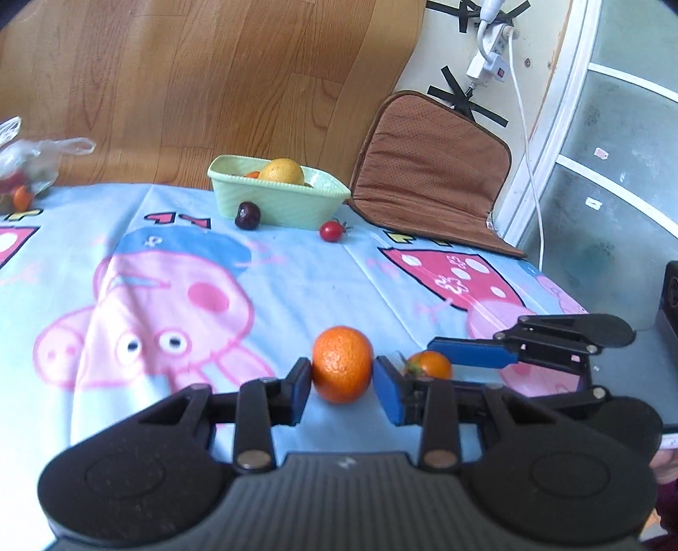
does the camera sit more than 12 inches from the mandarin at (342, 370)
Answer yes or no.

No.

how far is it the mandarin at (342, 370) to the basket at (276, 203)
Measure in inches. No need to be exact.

About 10 inches.

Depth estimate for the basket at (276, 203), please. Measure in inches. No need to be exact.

About 13 inches.

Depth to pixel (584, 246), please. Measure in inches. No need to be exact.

About 22 inches.

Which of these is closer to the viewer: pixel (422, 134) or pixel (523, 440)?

Pixel (523, 440).

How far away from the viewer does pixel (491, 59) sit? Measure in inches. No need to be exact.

About 16 inches.

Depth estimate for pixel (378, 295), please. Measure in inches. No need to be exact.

About 11 inches.

